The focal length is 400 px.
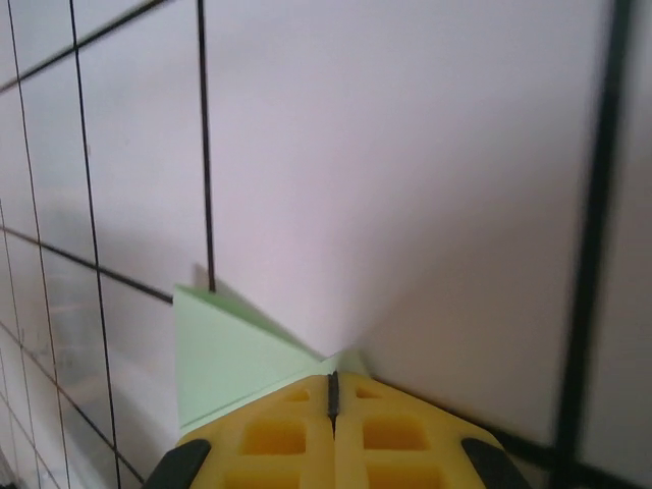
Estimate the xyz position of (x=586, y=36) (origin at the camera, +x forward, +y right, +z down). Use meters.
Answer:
(0.056, 0.036, -0.030)

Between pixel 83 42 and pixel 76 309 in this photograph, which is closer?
pixel 83 42

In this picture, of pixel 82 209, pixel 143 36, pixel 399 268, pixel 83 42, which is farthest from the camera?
pixel 82 209

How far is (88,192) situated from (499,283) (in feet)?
0.620

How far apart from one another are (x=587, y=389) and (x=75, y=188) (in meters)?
0.222

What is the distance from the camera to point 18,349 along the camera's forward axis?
1.147 feet

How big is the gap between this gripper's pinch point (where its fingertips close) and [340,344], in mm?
12

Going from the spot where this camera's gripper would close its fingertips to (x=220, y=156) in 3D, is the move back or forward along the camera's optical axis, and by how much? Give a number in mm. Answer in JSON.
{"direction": "forward", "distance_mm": 23}

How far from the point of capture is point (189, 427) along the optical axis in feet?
0.469

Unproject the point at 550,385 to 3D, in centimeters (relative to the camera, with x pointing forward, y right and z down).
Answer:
(6.5, 3.7, 2.2)

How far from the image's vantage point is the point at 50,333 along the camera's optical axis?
10.66 inches

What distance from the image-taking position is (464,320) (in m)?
0.074

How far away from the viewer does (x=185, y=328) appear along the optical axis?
0.431 feet

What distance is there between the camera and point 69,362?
24.8 centimetres

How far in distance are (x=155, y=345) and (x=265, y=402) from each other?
0.104 m

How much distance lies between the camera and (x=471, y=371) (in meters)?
0.074

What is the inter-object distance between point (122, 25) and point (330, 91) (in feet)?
0.346

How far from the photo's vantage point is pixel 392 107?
0.253 ft

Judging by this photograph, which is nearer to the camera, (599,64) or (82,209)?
(599,64)

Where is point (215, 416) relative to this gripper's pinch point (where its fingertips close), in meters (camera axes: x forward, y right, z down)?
(0.038, -0.038, 0.020)

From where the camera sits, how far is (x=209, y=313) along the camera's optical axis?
0.398 ft

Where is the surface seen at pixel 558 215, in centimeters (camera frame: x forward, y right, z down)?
(6.1, 3.6, -0.5)

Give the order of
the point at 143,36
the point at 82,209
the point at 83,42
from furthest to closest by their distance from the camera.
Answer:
the point at 82,209
the point at 83,42
the point at 143,36

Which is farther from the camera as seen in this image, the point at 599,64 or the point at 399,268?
the point at 399,268

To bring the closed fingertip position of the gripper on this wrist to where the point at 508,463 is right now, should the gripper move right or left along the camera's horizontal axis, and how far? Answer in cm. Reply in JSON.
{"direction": "right", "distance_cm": 2.4}

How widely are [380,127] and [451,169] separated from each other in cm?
1.7
